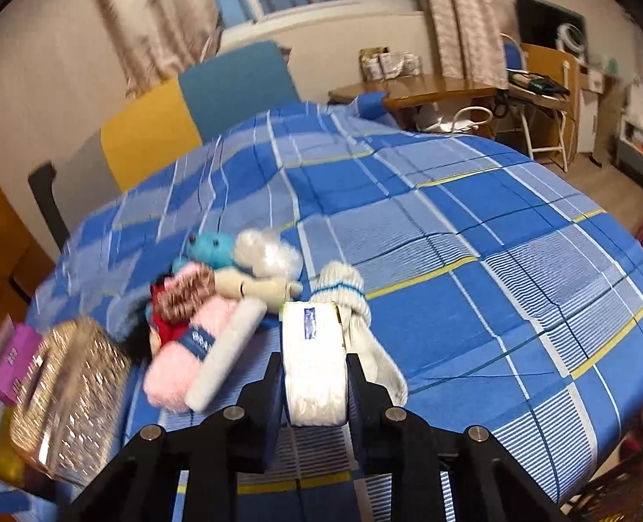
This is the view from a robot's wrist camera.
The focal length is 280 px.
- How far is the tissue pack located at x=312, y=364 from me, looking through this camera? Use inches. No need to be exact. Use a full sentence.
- Looking through the camera, the tissue pack located at x=312, y=364 is about 4 in away.
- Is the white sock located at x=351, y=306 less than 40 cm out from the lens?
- Yes
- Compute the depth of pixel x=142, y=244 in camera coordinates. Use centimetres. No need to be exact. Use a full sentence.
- In camera coordinates, pixel x=142, y=244 has a depth of 57 cm.
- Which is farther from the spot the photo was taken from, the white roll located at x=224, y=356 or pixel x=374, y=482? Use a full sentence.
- Between the white roll located at x=224, y=356 and pixel x=374, y=482, the object deeper in the scene is the white roll located at x=224, y=356.
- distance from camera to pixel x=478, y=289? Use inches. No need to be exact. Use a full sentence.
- Pixel x=478, y=289 sits 9 in from the camera.
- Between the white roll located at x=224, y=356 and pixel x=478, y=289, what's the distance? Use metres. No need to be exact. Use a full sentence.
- Going straight from the white roll located at x=224, y=356 to pixel x=478, y=289 covers 0.22 m.
